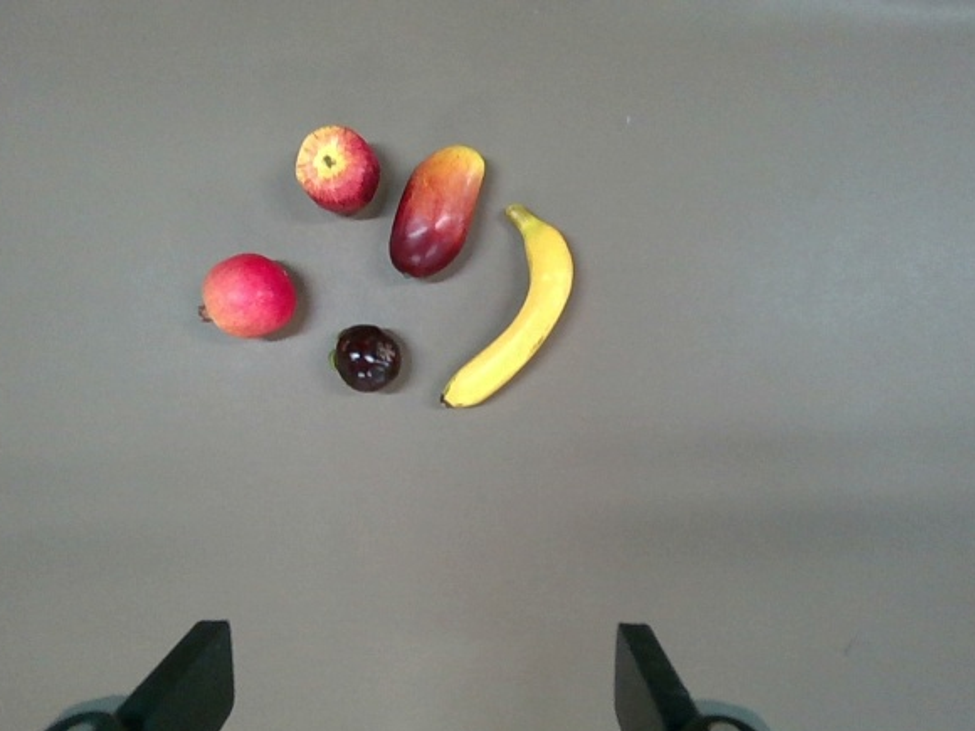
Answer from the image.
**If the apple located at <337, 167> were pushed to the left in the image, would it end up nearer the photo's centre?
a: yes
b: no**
b

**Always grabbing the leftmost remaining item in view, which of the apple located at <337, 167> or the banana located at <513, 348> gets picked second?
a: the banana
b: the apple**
a

